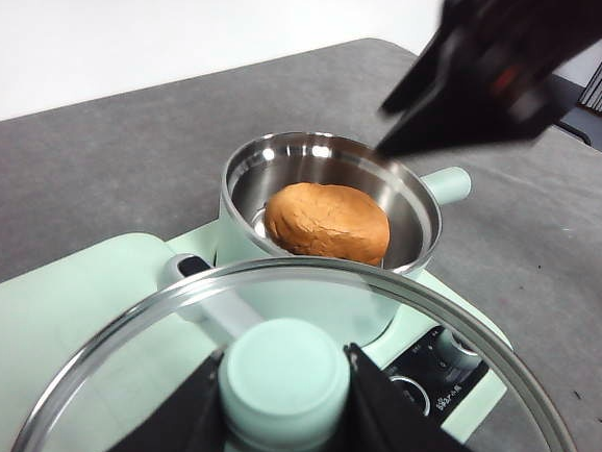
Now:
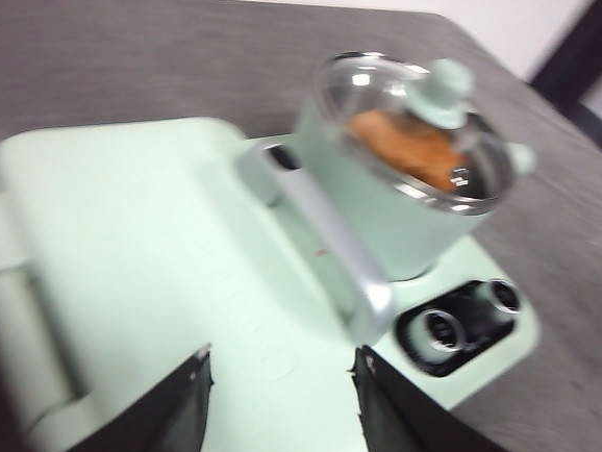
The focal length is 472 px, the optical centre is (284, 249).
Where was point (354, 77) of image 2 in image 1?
[265, 153]
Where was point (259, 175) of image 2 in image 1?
hidden
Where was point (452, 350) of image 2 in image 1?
hidden
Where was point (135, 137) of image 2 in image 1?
[57, 277]
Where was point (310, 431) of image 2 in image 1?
out of view
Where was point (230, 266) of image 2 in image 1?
hidden
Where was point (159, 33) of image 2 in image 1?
[90, 140]
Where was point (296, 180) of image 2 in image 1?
hidden
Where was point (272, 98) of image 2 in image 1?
[211, 174]
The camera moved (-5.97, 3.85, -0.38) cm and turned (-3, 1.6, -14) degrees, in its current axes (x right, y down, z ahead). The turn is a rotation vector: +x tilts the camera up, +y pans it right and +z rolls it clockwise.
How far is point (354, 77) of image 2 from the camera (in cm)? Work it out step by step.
In image 1: (265, 153)
Lens distortion: small
Without the rotation = (265, 153) rotated by (3, -1.6, 14) degrees = (279, 124)
Disparity in x = 279 - 354 = -75 px
Pixels from centre = 279 - 284 = -5 px
Depth = (focal length · move right - pixels from centre · move ahead) / disparity = (472 · (-5.97) - (-5) · (-0.38)) / (-75) = (-2817.84 - 1.9) / (-75) = -2819.74 / (-75) = 37.6 cm
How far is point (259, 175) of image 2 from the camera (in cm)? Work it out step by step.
In image 1: hidden, so can't triangulate
Depth by eye ≈ 29.4 cm
